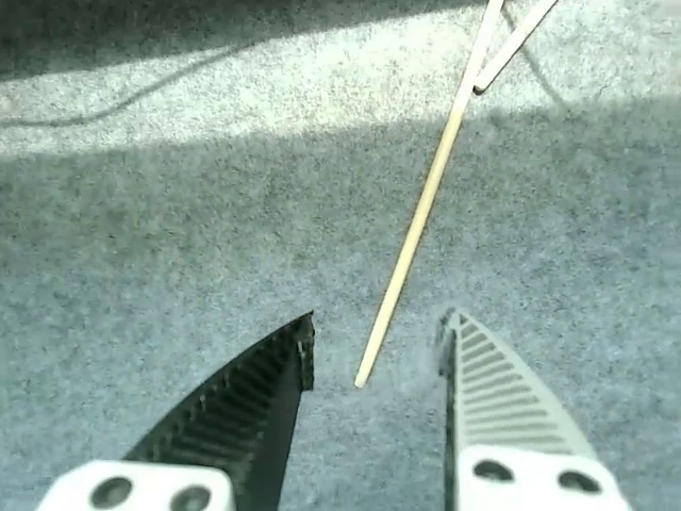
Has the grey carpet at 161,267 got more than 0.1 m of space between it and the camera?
yes
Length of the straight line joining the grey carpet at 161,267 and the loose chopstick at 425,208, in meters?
Roughly 0.118 m.
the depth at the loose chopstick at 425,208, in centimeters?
Roughly 20.4 cm.
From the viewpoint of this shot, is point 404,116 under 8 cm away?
no
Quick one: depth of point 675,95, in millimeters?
It's 201 mm away.
